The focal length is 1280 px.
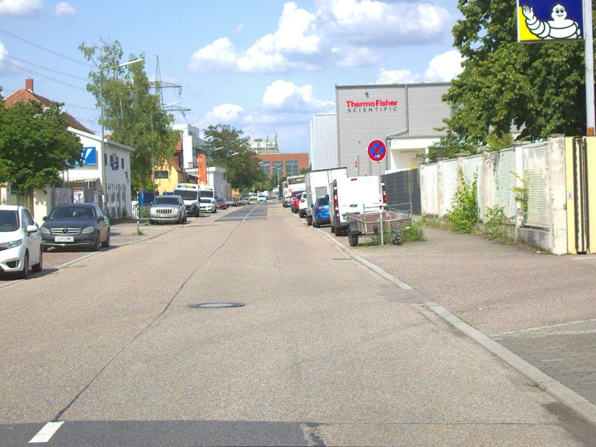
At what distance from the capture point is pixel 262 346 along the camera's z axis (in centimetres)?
1294

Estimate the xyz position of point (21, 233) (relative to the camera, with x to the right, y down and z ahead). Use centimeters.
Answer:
(-565, 20, 2598)

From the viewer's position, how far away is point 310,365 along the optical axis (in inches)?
451

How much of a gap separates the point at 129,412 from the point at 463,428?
240cm

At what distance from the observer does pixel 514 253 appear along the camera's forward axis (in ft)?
90.8

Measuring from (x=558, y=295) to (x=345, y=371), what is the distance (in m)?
7.13

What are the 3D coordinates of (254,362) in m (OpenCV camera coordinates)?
(-0.40, 1.27, 11.70)

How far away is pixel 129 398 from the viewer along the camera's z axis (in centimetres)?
963

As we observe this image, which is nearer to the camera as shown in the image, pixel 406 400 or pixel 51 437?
pixel 51 437

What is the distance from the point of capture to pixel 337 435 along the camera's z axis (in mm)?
8288

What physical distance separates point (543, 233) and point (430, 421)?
21065 mm

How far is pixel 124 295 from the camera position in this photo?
1974 cm

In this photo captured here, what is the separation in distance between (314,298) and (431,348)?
573cm

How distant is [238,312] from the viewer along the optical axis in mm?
16604

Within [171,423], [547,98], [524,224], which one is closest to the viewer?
[171,423]

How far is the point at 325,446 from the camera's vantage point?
7848 mm

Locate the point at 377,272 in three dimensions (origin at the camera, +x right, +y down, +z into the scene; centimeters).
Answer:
(150, 92, 2415)

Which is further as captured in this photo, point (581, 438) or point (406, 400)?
point (406, 400)

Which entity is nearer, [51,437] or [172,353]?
[51,437]

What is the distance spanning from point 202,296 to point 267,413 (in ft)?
33.2

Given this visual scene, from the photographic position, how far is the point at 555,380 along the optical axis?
10404mm

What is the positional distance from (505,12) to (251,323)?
41.7 m

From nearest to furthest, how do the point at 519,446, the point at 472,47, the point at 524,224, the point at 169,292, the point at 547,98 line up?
the point at 519,446 → the point at 169,292 → the point at 524,224 → the point at 547,98 → the point at 472,47
